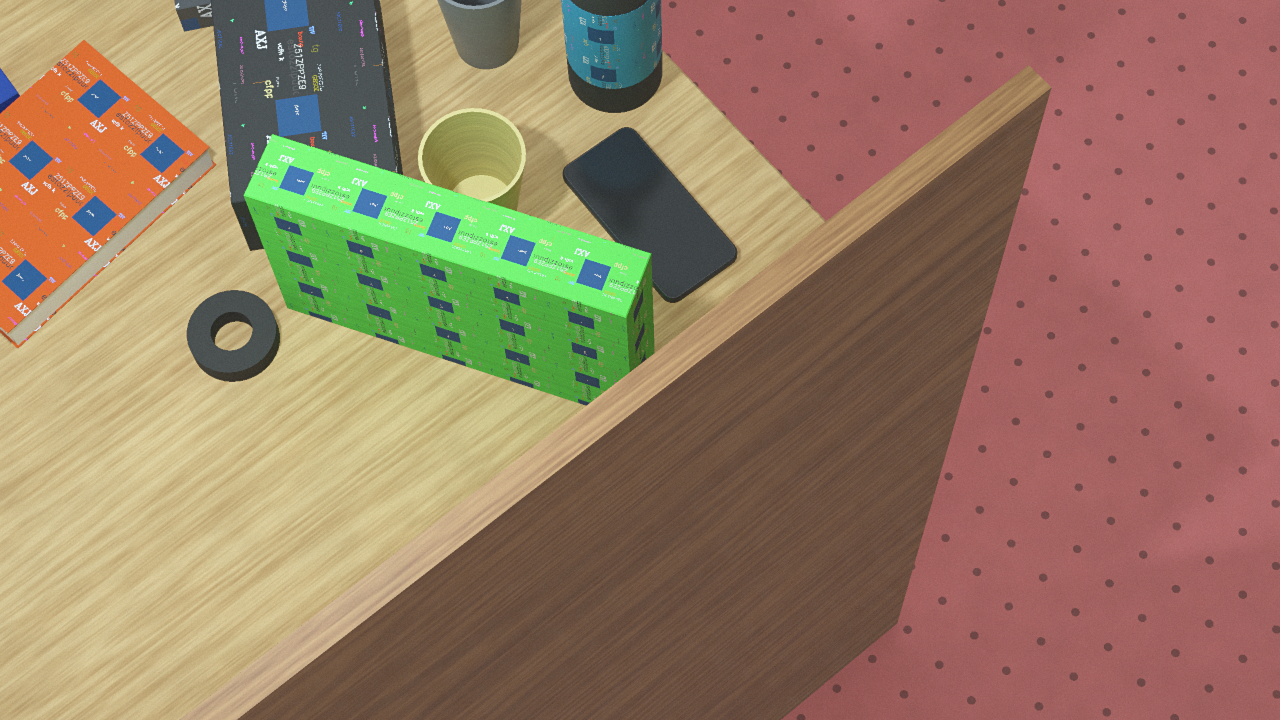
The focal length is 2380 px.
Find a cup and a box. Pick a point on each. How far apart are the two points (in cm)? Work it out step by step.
Cup: pixel (475, 156), depth ≈ 185.5 cm
Box: pixel (302, 85), depth ≈ 181.8 cm
Difference in the image plane ≈ 13.9 cm
Depth difference = 185.5 - 181.8 = 3.7 cm
Total distance = √(difference in the image plane² + depth difference²) = √(13.9² + 3.7²) = 14.4 cm
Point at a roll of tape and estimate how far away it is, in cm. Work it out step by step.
Position in the image: (222, 315)
Opposite edges: (193, 356), (273, 315)
Size in pixels = √((273 - 193)² + (356 - 315)²) = 90 px
Physical size ≈ 6.8 cm
Depth = focal length × physical size / size in pixels = 2380 × 6.8 / 90 = 179.8 cm
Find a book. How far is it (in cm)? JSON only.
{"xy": [82, 182], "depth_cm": 185.1}
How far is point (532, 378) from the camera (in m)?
1.790
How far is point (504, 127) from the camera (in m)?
1.808
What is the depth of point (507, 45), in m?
1.890
